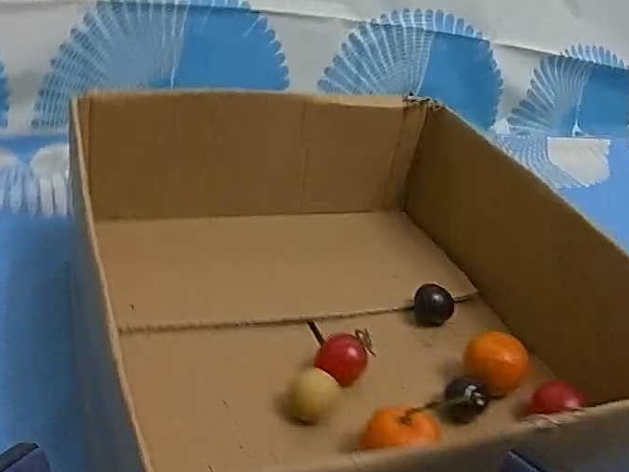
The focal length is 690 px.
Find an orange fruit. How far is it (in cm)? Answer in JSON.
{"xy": [496, 358], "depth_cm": 38.6}
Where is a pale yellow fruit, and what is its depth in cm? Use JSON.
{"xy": [311, 400], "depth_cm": 36.7}
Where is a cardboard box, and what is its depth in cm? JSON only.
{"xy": [234, 220], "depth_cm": 53.9}
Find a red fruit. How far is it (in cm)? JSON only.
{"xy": [342, 358], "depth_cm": 39.1}
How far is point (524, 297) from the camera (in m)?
0.448
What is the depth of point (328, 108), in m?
0.511
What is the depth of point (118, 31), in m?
0.642
